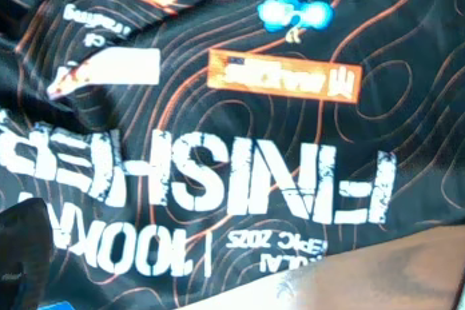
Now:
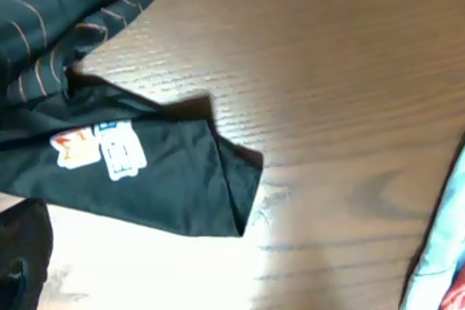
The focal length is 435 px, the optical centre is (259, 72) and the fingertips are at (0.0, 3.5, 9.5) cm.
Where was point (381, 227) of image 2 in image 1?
[404, 303]
